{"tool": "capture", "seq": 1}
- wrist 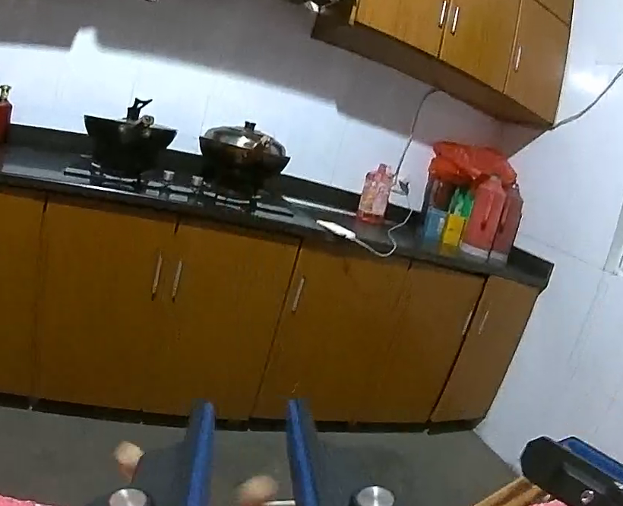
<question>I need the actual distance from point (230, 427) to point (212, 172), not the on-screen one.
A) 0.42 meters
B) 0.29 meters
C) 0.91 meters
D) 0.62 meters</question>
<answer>C)</answer>
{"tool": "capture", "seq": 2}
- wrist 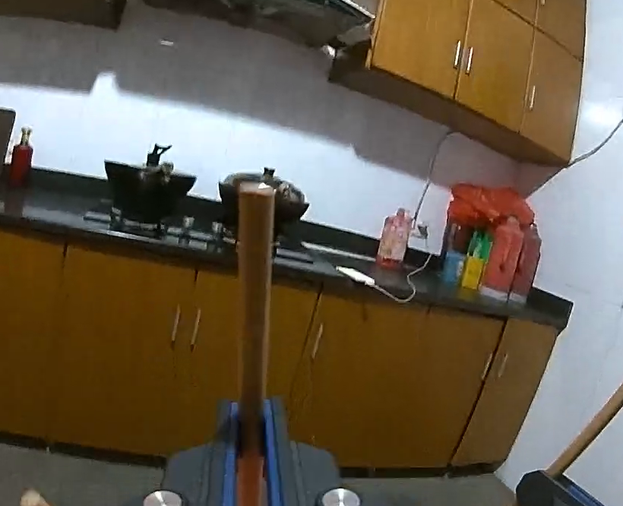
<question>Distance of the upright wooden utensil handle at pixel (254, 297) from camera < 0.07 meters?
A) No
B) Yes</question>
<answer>A)</answer>
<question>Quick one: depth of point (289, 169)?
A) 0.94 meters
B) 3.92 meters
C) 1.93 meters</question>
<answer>C)</answer>
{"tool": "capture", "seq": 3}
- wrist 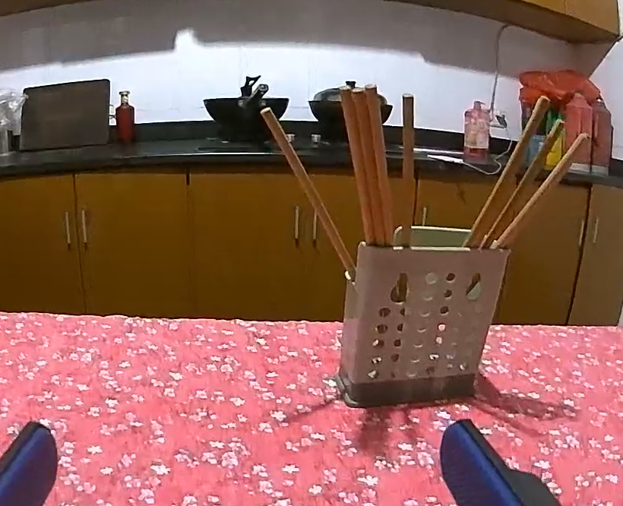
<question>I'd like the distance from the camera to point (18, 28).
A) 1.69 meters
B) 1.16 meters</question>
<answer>A)</answer>
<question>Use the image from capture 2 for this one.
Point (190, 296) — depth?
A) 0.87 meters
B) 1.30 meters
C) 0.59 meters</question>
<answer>B)</answer>
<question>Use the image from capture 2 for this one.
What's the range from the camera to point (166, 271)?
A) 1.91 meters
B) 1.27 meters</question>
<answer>B)</answer>
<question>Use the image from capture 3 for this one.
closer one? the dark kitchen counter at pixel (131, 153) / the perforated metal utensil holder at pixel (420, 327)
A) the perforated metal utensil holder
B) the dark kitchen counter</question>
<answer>A)</answer>
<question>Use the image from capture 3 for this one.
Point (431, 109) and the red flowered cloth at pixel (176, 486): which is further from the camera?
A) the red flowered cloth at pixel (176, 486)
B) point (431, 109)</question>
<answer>B)</answer>
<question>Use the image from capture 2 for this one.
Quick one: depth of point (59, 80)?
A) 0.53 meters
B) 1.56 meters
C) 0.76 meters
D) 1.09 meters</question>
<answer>B)</answer>
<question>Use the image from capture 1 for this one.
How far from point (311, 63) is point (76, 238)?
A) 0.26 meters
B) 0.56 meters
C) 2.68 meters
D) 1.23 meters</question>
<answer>D)</answer>
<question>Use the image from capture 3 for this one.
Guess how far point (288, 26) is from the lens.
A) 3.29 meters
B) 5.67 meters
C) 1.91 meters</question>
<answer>C)</answer>
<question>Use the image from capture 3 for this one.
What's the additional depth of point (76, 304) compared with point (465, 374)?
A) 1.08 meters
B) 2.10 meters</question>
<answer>A)</answer>
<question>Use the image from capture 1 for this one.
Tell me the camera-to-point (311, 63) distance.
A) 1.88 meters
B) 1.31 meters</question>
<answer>A)</answer>
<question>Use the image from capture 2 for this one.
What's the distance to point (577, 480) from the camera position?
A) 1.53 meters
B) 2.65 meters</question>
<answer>A)</answer>
